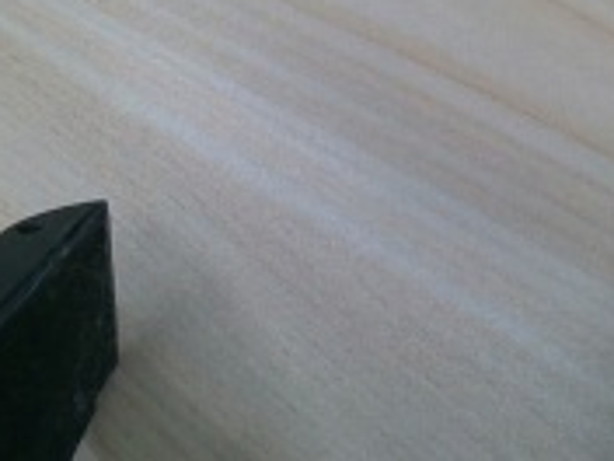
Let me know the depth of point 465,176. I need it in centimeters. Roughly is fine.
12
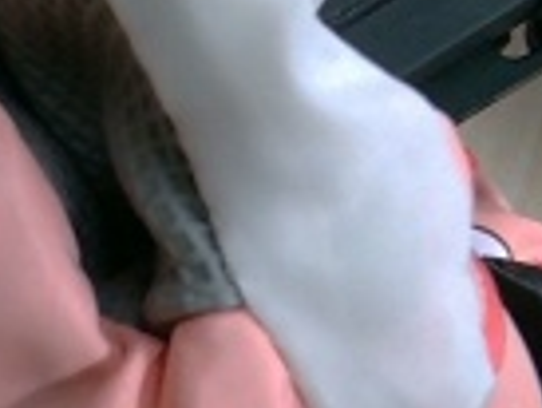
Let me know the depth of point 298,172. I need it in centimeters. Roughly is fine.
6
